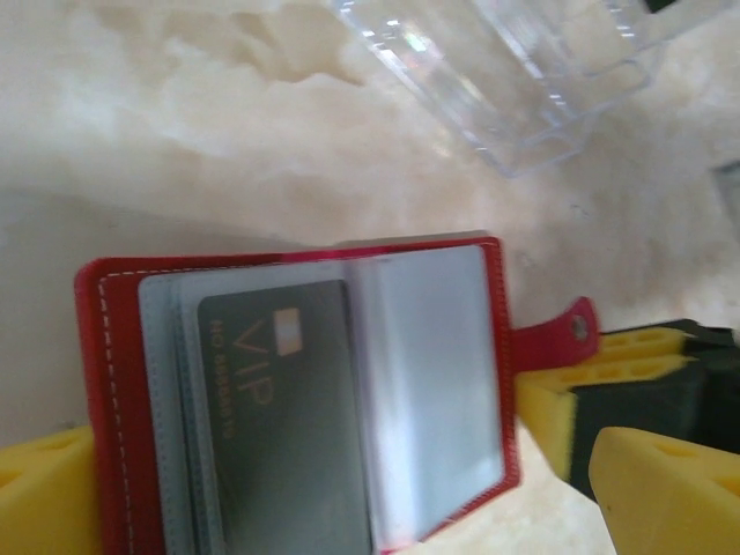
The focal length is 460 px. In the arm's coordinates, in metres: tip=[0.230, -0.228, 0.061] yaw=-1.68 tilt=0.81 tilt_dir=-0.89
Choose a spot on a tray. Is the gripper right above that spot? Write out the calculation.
Tray: pixel (542, 104)
Going straight down, the gripper lands at: (303, 423)
Offset right in the picture ≈ 0.134 m
Offset up in the picture ≈ 0.128 m
Picture right, in the arm's axes = (cos(yaw), sin(yaw)) = (cos(-1.68), sin(-1.68)) = (-0.109, -0.994)
Picture up, in the arm's axes = (-sin(yaw), cos(yaw)) = (0.994, -0.109)
Move = offset right * picture right + offset up * picture up = 0.134 * (-0.109, -0.994) + 0.128 * (0.994, -0.109) = (0.113, -0.147) m
Goal = tip + move = (0.230, -0.228) + (0.113, -0.147) = (0.343, -0.375) m
Distance to move = sqrt(0.113^2 + (-0.147)^2) = 0.185 m
Lined up (within 0.02 m)? 0.185 >= 0.02, so no
